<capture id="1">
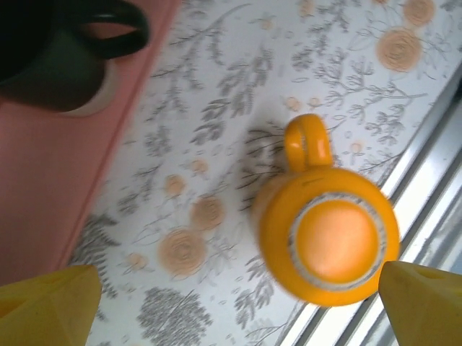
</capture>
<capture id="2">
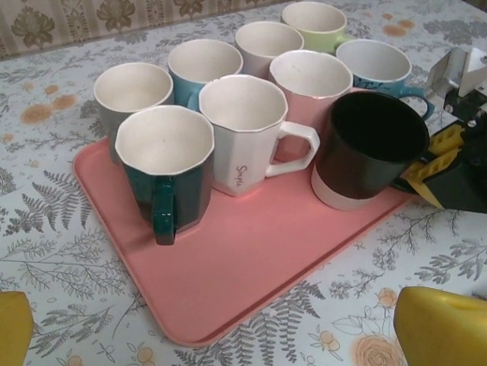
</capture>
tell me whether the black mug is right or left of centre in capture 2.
right
